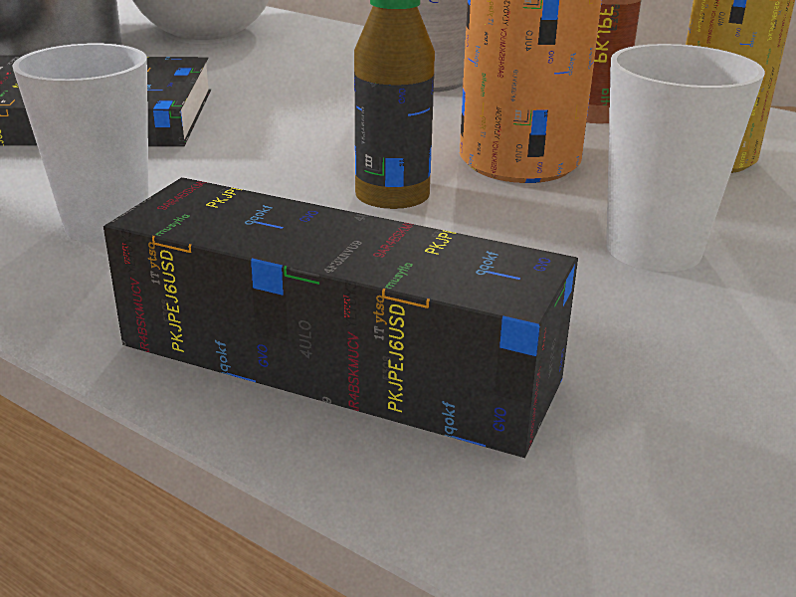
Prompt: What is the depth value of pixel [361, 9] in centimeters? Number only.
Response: 328.2

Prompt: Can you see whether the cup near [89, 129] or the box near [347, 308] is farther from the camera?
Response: cup

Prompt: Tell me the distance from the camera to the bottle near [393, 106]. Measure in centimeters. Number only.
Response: 55.4

